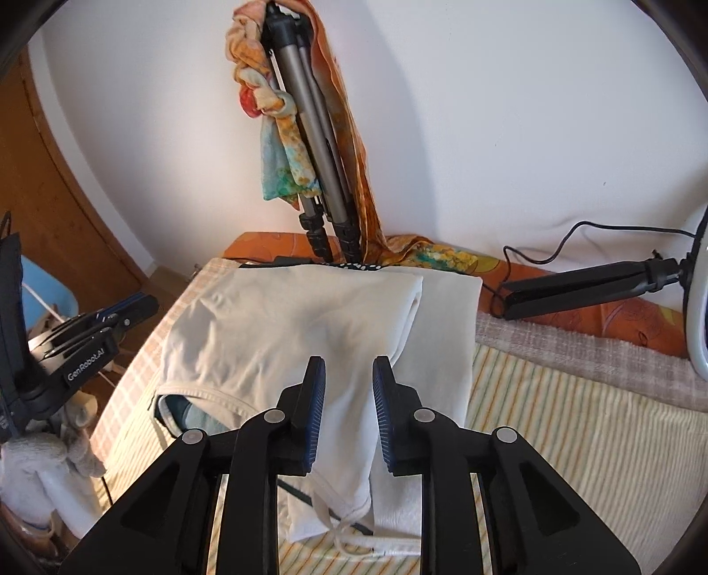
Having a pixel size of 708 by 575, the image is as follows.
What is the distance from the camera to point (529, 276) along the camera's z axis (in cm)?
24.7

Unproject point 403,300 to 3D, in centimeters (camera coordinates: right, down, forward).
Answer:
(4.0, 0.4, 18.7)

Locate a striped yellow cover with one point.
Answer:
(575,420)

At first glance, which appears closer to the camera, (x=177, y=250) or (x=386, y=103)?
(x=386, y=103)

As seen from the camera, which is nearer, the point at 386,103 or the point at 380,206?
the point at 386,103

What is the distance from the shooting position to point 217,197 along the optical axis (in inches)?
18.14

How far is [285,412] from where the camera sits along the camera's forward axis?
79 millimetres

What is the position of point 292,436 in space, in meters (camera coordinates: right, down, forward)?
(-0.016, 0.042, 0.072)

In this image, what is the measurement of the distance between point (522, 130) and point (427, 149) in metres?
0.094

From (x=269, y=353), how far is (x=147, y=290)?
1.431 meters

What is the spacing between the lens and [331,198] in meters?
0.263

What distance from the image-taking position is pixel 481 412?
18.0cm

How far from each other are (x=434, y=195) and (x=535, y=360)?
189 mm

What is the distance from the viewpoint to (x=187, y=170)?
0.444m

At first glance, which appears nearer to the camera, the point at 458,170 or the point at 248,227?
the point at 458,170

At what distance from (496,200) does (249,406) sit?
282 millimetres

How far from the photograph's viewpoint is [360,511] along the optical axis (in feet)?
0.414

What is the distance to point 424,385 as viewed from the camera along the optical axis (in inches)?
6.13
